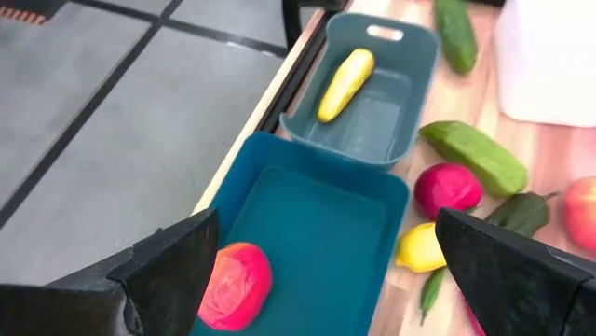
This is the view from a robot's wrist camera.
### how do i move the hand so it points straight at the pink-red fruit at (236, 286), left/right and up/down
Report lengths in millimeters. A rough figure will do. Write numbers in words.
Sixty-nine millimetres to the left / one hundred thirty-three millimetres down

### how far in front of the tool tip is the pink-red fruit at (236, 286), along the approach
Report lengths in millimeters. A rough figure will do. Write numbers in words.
One hundred twenty-one millimetres

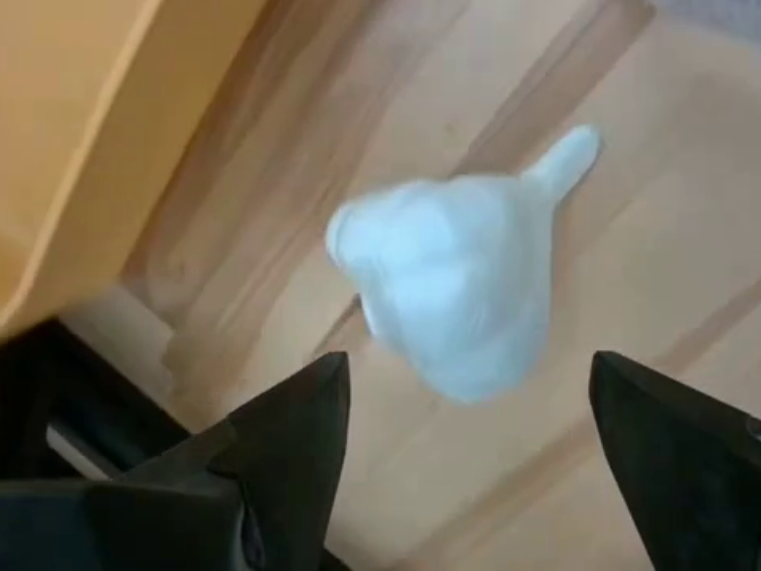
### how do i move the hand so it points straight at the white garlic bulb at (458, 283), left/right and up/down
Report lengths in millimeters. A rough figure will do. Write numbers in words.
Three millimetres to the left / nineteen millimetres up

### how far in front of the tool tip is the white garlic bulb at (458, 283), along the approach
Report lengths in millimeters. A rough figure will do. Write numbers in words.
Five millimetres

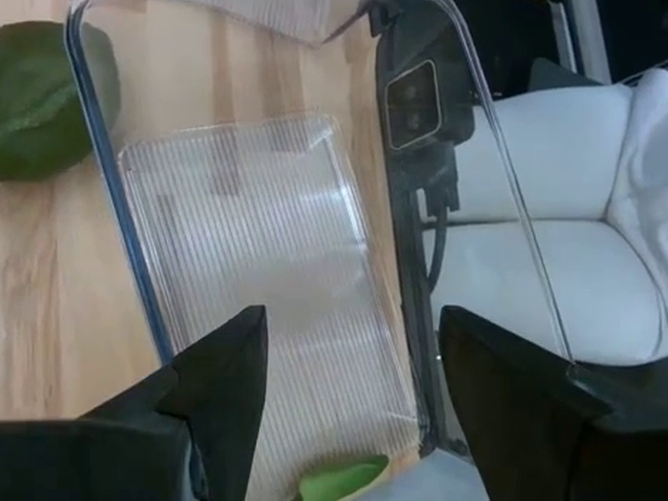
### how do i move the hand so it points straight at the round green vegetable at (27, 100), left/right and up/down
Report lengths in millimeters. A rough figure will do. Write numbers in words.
One hundred nineteen millimetres to the left / fifty millimetres up

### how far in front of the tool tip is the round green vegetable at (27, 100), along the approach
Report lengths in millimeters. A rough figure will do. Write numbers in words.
Eighty-six millimetres

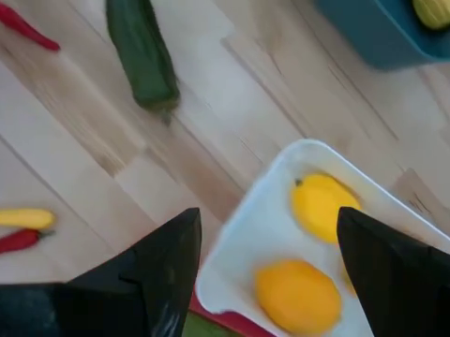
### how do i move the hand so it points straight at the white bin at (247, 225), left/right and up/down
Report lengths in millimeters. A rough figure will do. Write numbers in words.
Seven millimetres to the left / eighty-nine millimetres down

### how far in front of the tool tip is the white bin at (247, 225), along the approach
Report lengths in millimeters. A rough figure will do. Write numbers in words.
One hundred fifty-one millimetres

